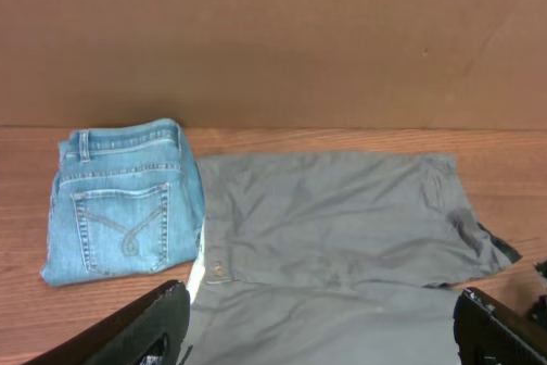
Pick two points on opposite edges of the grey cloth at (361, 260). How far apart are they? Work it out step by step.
Actual size: about 54.6 cm
Edge pixels: (205, 260), (513, 260)
Apparent size = 513 - 205 = 308 px
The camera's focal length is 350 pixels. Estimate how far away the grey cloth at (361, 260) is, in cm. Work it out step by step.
Distance = focal length * actual size / apparent size = 350 * 54.6 / 308 = 62.0 cm
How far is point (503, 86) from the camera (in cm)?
66.8
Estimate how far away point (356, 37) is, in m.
0.52
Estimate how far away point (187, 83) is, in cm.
57.4
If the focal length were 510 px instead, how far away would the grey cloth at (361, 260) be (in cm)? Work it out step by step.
Distance = focal length * actual size / apparent size = 510 * 54.6 / 308 = 90.4 cm
